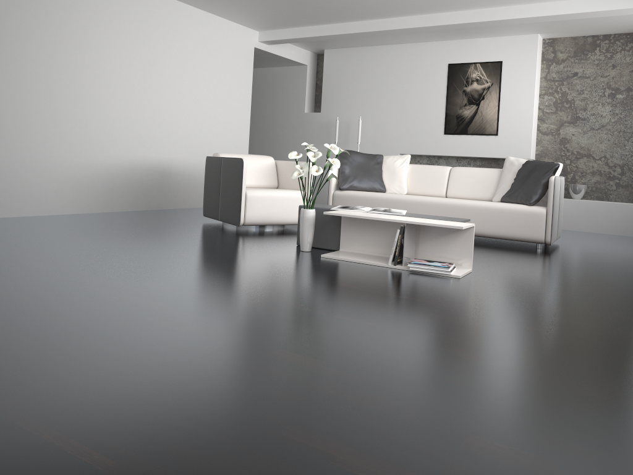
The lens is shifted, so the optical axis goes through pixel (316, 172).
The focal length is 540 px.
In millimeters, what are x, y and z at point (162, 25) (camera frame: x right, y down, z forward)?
(-1789, -1712, 6338)

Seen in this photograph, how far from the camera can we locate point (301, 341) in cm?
197

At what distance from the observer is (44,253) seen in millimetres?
3325

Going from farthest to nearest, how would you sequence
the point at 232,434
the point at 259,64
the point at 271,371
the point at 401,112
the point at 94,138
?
the point at 259,64
the point at 401,112
the point at 94,138
the point at 271,371
the point at 232,434

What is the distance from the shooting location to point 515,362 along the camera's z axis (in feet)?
6.16

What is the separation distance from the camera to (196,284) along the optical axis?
109 inches

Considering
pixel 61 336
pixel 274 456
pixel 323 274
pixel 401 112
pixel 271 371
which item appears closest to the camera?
pixel 274 456

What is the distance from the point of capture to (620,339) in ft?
7.26

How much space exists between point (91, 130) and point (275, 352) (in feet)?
14.8

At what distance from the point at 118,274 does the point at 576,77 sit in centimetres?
636

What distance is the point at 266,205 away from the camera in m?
4.95

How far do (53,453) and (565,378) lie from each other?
149cm

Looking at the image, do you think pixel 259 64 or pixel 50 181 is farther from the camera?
pixel 259 64

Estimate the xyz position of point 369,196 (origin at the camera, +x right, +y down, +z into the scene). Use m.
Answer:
(0.55, 0.26, 5.59)

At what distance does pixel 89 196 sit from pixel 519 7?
5.01 meters

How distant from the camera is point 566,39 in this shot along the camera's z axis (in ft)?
23.5

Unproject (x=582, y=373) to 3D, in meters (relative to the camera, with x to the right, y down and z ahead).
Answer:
(0.88, 0.67, 1.80)

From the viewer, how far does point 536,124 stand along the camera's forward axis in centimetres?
730

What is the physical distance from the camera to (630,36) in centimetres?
676

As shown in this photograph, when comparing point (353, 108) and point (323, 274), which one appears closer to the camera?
point (323, 274)

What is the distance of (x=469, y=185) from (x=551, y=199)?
1036 millimetres

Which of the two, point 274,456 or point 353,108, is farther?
point 353,108

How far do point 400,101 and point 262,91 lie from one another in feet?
8.54
